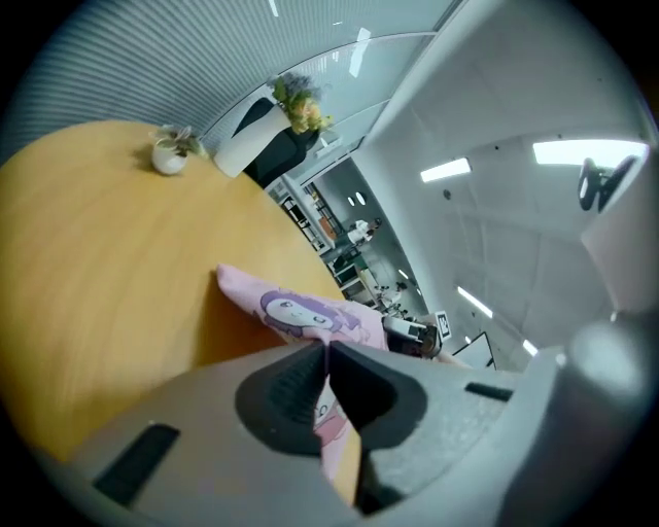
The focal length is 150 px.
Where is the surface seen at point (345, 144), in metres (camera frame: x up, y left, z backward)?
(2.092, -0.326, -2.338)

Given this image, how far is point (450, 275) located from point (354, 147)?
15.080 feet

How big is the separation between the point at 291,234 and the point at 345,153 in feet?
11.285

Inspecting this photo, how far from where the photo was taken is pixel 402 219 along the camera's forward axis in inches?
147.76

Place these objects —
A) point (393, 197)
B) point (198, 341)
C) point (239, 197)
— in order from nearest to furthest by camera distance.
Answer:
point (198, 341) → point (239, 197) → point (393, 197)

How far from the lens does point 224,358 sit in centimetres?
13.4

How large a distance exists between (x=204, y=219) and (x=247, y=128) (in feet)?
1.015

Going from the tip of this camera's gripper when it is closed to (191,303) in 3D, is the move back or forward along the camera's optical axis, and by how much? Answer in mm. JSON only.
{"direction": "forward", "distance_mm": 27}

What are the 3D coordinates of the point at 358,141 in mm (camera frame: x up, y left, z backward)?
(2516, -659, -2693)

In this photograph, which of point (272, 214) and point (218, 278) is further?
point (272, 214)

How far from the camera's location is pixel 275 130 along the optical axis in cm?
34.8

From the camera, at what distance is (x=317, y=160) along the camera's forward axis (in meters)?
2.353

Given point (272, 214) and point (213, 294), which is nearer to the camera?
point (213, 294)

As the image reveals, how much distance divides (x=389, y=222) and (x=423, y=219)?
3.088ft

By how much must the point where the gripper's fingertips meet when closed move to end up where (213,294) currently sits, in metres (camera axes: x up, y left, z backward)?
(0.012, 0.153, -0.061)

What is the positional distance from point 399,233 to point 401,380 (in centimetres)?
437.6

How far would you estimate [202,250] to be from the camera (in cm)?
18.9

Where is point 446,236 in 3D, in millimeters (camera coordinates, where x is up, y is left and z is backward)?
(755, -3359, -3709)

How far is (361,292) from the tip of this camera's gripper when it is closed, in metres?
4.244

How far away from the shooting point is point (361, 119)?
1.629m

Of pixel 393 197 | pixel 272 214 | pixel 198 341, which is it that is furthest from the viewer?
pixel 393 197

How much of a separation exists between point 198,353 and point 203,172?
37.3cm

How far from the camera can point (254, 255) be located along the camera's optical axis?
0.308 m

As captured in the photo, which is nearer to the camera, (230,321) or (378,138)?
(230,321)

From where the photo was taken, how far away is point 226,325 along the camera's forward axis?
162mm

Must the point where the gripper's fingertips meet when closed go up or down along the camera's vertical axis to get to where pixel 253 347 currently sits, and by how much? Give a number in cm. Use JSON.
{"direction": "down", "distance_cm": 5.6}

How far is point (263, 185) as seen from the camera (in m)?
0.722
